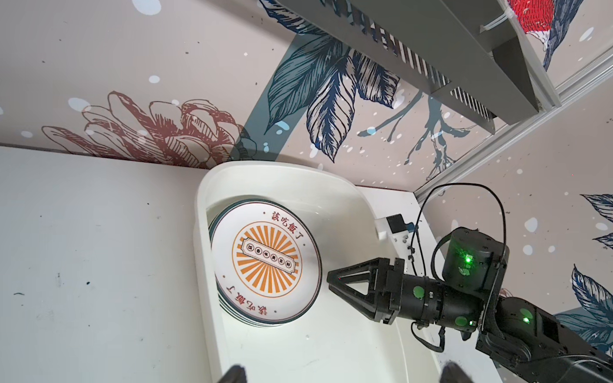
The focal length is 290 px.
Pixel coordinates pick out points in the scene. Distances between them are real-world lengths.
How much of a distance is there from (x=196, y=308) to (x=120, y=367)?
3.48 inches

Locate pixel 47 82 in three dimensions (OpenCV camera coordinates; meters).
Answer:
(-0.260, -0.102, 0.342)

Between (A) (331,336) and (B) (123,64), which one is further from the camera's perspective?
(A) (331,336)

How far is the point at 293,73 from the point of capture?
428 mm

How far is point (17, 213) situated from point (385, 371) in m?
0.522

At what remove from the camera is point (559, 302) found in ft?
2.039

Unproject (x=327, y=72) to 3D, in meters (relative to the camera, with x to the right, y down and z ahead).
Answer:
(0.034, -0.163, 0.443)

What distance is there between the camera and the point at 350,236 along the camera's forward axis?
56.6cm

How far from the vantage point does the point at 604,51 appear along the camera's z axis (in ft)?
1.909

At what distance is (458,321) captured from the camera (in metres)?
0.352

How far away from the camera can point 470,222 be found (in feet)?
2.654

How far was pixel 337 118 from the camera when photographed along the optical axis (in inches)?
20.91

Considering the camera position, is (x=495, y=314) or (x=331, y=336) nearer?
(x=495, y=314)

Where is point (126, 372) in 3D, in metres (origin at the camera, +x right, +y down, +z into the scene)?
(-0.178, 0.172, 0.312)

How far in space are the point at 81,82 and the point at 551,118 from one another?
0.906 m

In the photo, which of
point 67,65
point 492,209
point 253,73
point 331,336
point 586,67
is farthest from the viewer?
point 492,209

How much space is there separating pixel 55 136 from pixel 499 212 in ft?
2.970

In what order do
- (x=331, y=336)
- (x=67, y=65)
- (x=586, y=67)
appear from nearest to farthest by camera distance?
(x=67, y=65) < (x=331, y=336) < (x=586, y=67)

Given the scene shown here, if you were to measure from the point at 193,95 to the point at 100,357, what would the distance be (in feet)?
0.958

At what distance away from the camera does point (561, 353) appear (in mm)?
280

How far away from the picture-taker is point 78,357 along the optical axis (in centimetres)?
30.1

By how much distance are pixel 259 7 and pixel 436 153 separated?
0.590 m
